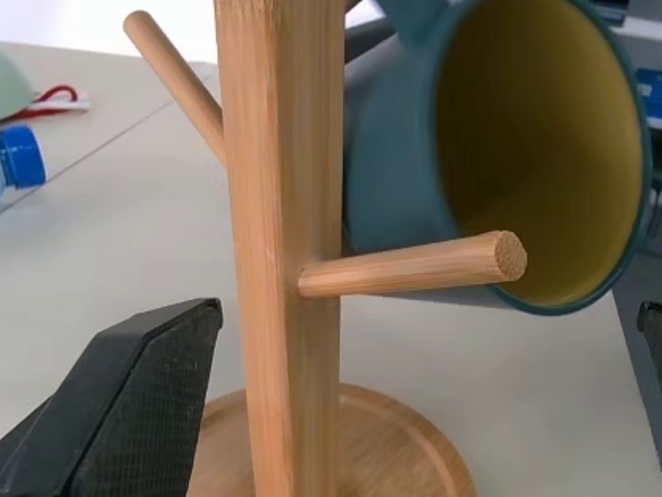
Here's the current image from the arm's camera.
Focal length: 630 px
Q1. Looking at this photo, what's the depth of the post near x=281, y=207? Round it. Say it as you would aloud.
A1. fifteen centimetres

Q2. Find the distance between point x=264, y=245 and the camera. Round it. Say it as you would aloud.
A2. fifteen centimetres

Q3. Between point x=651, y=321 and point x=415, y=51, which is further from where the shot was taken?
A3. point x=415, y=51

Q4. Tell me how far into the scene point x=273, y=126 sits, measured from the camera. Round it. Say it as you would aloud.
A4. fourteen centimetres

Q5. How far off is point x=577, y=13 from whoever took this picture? Round it. Say it as you would aloud.
A5. fifteen centimetres

Q6. What's the distance to point x=370, y=200 from the camera position? Round it. Say it as you would aloud.
A6. fifteen centimetres

